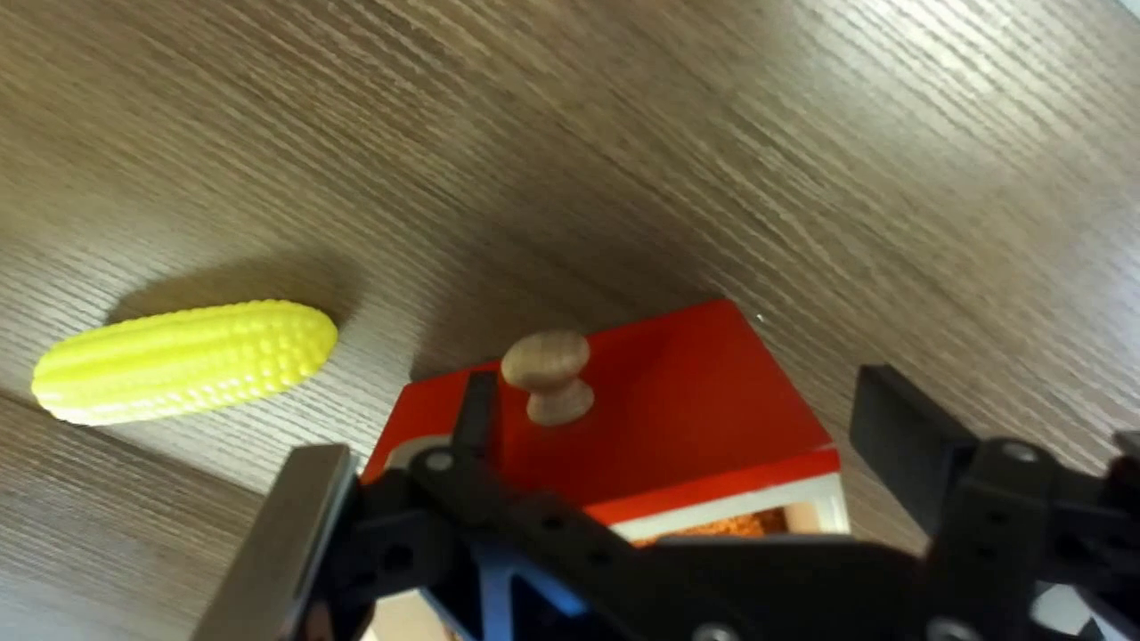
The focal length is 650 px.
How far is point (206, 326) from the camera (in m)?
0.197
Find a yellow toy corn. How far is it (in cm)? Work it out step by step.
Location: (186, 361)
Edge pixels: (176, 312), (193, 413)
Apparent size = sqrt((193 - 176)**2 + (413 - 312)**2) = 102 px
True size ~ 3.2 cm
Distance from the camera = focal length * true size / apparent size = 650 * 3.2 / 102 = 20.4 cm
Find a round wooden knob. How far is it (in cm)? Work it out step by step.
Location: (549, 364)
Edge pixels: (542, 332), (555, 425)
Apparent size = sqrt((555 - 542)**2 + (425 - 332)**2) = 94 px
True size ~ 2.5 cm
Distance from the camera = focal length * true size / apparent size = 650 * 2.5 / 94 = 17.3 cm
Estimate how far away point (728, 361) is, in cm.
18.0
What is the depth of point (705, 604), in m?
0.073
